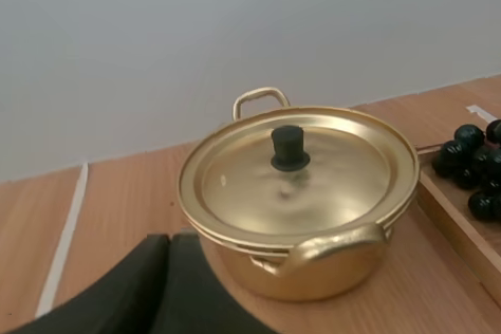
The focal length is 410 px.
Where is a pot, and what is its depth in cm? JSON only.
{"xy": [299, 195], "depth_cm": 27.0}
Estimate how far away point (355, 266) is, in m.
0.26
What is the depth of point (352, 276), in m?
0.27
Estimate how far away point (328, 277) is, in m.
0.26
